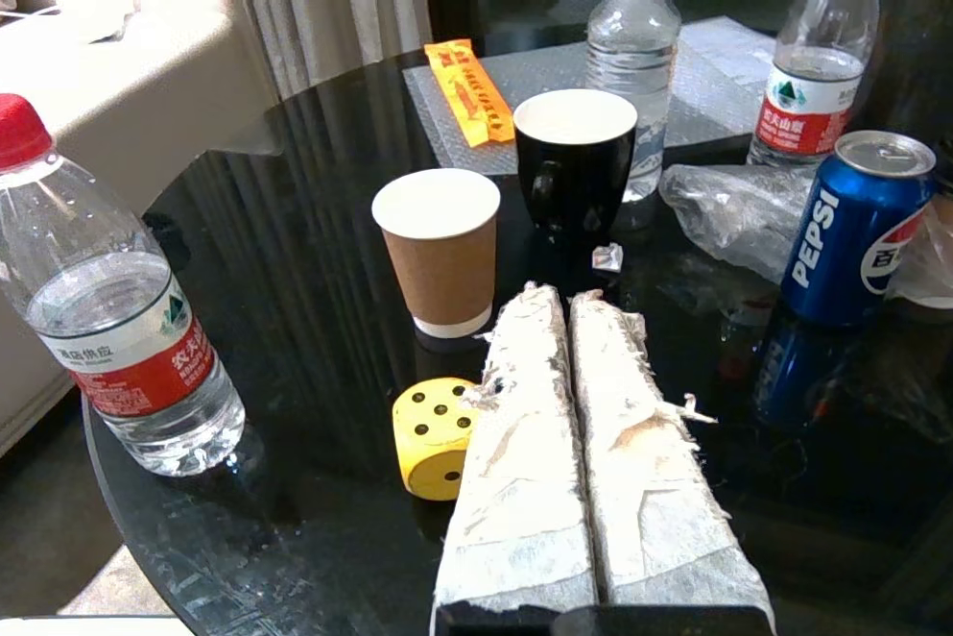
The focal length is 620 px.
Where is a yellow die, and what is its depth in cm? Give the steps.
Position in the image: (434, 421)
Endpoints: (435, 379), (435, 500)
Span in the image = 500 - 379 = 121 px
Real span ~ 6.4 cm
Distance from the camera = focal length * real span / span in the image = 620 * 6.4 / 121 = 32.8 cm
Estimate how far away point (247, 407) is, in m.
0.397
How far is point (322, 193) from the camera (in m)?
0.580
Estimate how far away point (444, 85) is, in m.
0.714
